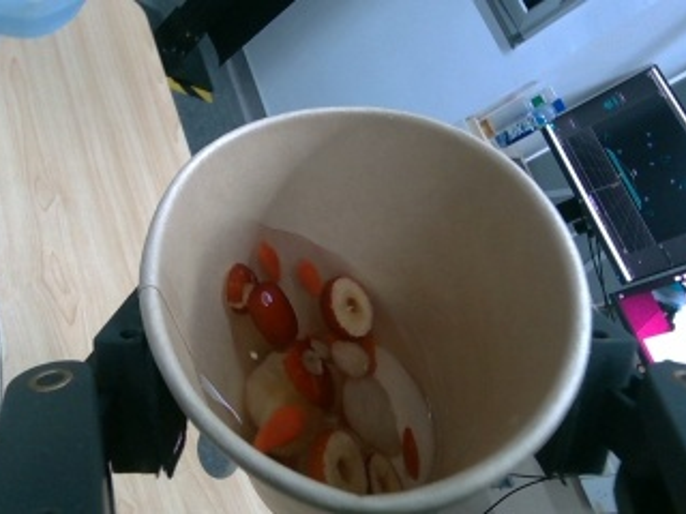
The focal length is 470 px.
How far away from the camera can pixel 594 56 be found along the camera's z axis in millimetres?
1335

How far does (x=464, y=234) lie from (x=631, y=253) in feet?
5.700

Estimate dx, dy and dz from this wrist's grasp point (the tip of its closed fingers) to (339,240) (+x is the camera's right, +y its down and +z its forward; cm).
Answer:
(0.0, -1.3, 1.7)

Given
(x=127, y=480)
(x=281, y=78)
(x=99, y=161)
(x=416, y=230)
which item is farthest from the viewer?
(x=281, y=78)

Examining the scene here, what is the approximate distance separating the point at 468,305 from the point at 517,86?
4.584 feet

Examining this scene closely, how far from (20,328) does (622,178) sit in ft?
5.727

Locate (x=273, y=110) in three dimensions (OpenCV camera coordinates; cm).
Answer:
(-27.1, -56.5, 177.4)

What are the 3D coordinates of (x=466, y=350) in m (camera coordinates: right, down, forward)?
(0.028, 0.021, 0.109)

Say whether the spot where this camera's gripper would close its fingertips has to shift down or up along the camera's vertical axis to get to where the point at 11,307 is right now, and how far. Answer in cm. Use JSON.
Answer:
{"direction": "down", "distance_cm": 2.8}

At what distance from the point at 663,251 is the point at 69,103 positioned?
1.696 metres

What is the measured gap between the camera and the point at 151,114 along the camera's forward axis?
0.511 metres

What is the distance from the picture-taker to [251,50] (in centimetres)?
181.6

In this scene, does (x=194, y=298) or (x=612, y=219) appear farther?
(x=612, y=219)

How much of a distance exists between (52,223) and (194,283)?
0.347m

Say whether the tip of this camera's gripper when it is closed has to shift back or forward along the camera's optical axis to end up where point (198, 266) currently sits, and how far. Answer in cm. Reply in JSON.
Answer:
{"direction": "back", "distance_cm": 2.1}

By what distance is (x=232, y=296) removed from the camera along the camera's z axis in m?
0.113

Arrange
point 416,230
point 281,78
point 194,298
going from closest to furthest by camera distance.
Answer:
point 194,298, point 416,230, point 281,78

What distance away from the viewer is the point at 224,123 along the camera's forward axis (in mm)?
1681

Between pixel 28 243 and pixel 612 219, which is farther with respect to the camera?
pixel 612 219

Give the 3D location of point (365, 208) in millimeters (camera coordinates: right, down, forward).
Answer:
(5, -12, 120)

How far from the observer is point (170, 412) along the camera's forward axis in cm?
7.6

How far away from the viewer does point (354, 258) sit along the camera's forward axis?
0.133m

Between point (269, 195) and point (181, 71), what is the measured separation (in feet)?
5.589

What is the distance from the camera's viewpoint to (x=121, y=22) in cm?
53.3

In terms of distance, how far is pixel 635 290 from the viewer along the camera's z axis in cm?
155.3

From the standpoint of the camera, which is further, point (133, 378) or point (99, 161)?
point (99, 161)

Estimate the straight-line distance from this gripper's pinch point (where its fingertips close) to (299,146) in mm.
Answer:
36
